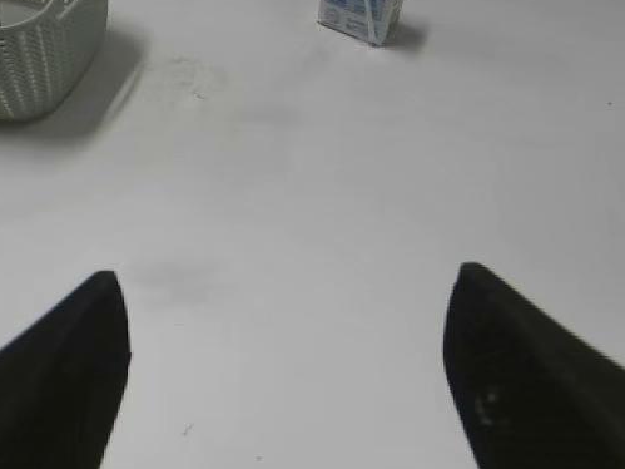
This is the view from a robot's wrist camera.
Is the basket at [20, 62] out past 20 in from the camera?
Nope.
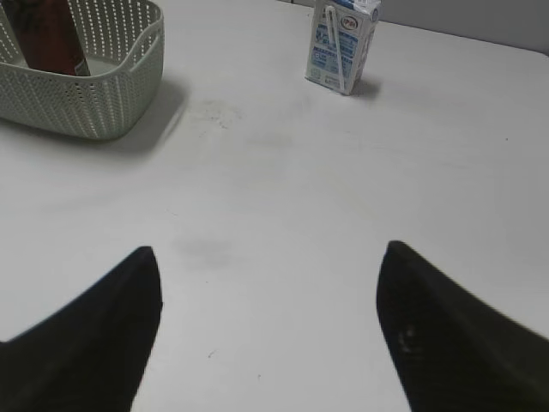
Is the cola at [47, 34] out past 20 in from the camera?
Nope.
